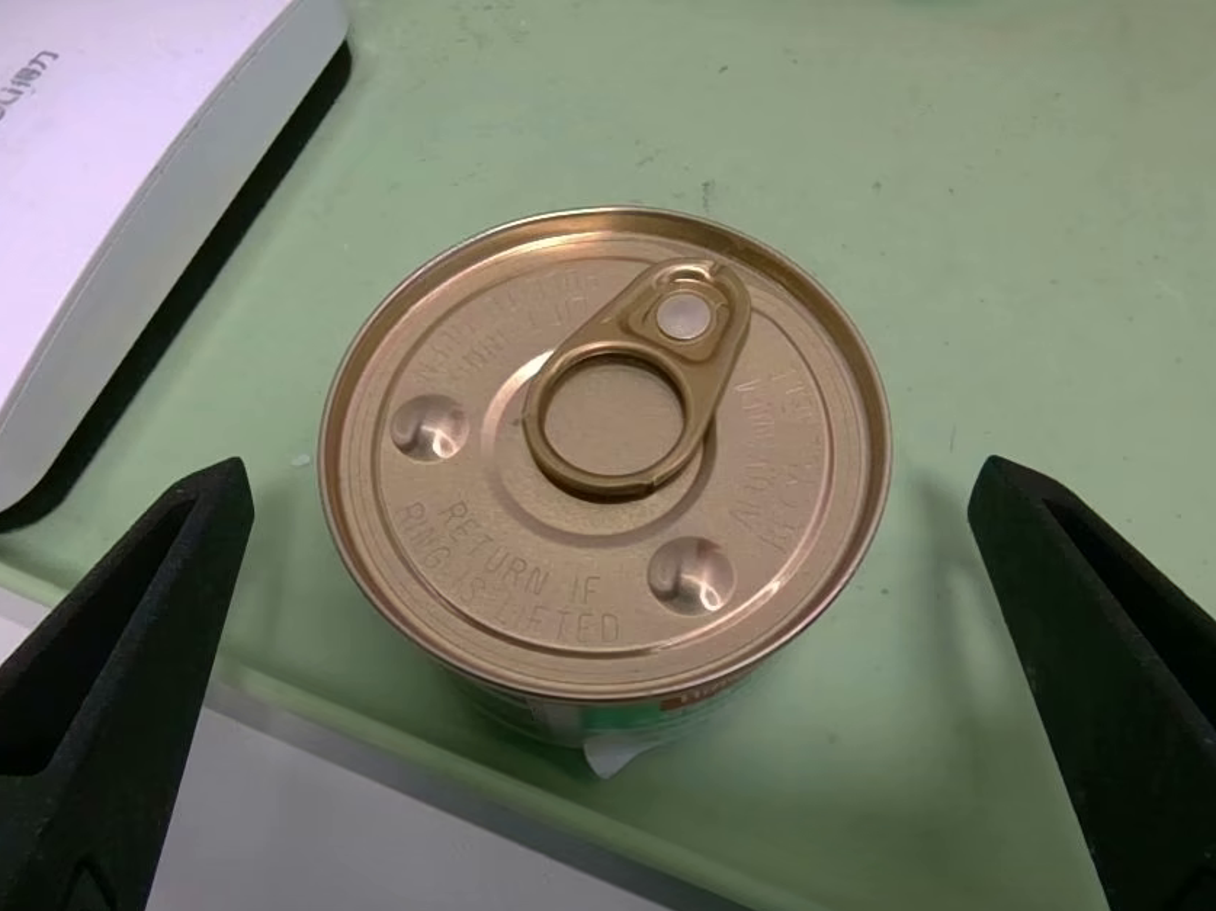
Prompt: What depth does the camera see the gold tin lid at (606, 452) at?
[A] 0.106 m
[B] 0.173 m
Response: A

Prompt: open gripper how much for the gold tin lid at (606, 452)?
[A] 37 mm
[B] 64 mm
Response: B

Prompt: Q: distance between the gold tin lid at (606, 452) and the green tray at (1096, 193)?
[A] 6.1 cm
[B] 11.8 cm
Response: B

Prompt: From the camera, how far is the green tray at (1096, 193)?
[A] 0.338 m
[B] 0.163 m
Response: B

